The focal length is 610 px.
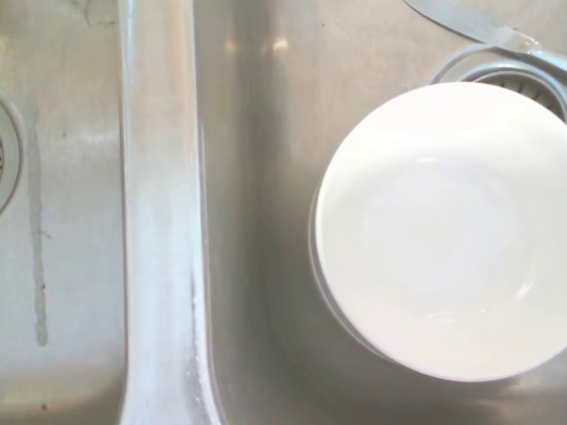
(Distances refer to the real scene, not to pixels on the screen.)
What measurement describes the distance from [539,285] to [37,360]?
1.055 feet

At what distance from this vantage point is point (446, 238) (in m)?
0.323

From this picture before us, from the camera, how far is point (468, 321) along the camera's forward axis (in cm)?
31.6

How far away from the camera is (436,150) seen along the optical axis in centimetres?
31.8

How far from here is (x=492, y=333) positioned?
0.311m

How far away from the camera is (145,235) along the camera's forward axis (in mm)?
222

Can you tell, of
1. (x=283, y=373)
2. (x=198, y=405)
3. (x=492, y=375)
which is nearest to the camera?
(x=198, y=405)

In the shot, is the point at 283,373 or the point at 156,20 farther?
the point at 283,373

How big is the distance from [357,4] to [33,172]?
25.2 centimetres

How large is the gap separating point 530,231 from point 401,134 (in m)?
0.086

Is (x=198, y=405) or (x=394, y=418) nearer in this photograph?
(x=198, y=405)

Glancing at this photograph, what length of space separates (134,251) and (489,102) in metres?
0.193

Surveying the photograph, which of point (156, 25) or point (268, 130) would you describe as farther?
point (268, 130)

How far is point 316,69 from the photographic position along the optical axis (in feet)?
1.388

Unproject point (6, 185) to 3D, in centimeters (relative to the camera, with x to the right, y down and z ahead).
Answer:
(-19.0, -1.9, 42.3)

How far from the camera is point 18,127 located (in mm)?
425

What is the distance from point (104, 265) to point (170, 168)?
0.218m

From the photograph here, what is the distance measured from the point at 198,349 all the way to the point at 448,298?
15.4cm

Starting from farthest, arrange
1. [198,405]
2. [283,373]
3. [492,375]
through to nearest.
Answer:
[283,373], [492,375], [198,405]

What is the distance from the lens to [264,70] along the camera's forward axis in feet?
1.385

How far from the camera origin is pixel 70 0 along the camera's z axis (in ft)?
1.405

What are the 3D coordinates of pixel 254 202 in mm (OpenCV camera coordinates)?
(-20, -7, 407)

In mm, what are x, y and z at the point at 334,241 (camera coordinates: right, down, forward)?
(26, 15, 313)
